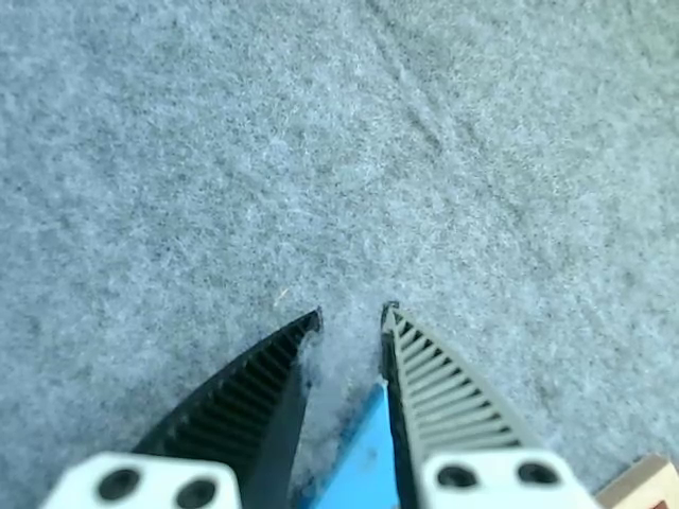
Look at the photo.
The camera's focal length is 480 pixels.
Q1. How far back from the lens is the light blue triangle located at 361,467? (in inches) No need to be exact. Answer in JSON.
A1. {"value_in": 5}

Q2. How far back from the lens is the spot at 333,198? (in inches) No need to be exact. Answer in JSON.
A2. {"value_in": 6}

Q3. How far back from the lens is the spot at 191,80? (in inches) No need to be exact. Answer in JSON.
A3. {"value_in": 5}

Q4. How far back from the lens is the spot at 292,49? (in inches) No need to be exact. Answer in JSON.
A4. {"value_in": 6}

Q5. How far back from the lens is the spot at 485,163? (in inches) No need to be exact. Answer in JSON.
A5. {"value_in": 6}

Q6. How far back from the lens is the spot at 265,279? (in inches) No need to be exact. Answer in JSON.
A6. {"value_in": 5}

